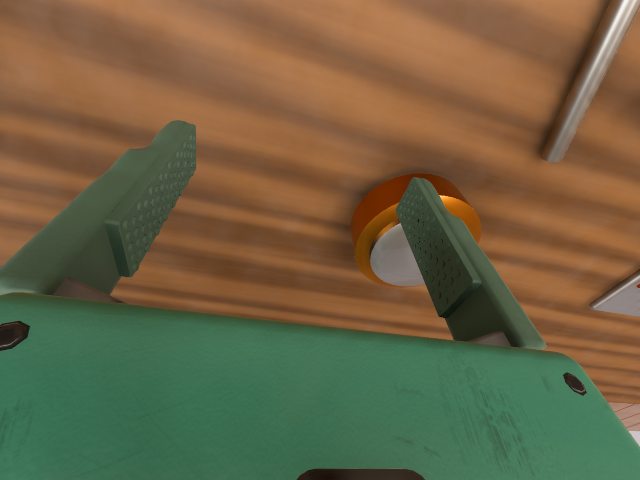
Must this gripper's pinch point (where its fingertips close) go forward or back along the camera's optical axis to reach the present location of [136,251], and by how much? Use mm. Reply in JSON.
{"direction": "back", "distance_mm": 56}

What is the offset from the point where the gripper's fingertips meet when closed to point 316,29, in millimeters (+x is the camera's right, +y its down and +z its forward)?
(4, -108, 50)

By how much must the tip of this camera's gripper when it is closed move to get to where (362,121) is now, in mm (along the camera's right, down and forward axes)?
(41, -64, 92)

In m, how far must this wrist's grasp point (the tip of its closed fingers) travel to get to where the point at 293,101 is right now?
0.109

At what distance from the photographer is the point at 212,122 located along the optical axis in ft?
0.753

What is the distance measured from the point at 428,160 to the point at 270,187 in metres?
0.147

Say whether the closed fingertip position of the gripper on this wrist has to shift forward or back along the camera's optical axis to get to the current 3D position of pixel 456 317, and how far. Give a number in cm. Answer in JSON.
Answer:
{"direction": "back", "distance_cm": 3.9}

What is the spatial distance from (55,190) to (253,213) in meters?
0.179

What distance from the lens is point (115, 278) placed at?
8.3 cm

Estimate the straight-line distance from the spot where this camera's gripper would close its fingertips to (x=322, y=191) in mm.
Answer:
135

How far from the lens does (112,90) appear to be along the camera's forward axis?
0.211m

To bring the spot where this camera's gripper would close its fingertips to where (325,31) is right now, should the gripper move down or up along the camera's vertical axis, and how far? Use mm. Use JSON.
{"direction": "up", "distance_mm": 108}

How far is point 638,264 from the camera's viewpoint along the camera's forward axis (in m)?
0.370

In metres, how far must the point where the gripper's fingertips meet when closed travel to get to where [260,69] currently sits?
0.116

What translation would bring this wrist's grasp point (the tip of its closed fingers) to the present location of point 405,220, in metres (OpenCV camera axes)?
(0.050, 0.023, 0.004)

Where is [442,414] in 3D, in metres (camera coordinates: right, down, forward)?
(0.019, 0.027, 0.045)

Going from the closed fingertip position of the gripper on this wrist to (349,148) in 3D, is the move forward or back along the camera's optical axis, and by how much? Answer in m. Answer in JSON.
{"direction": "forward", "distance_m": 0.107}

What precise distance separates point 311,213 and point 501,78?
191 millimetres

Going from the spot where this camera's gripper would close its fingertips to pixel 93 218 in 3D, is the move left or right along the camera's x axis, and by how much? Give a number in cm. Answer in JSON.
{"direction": "left", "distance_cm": 5.0}

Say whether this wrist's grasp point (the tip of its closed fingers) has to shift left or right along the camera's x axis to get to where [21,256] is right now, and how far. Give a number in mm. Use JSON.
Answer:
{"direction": "left", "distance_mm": 55}
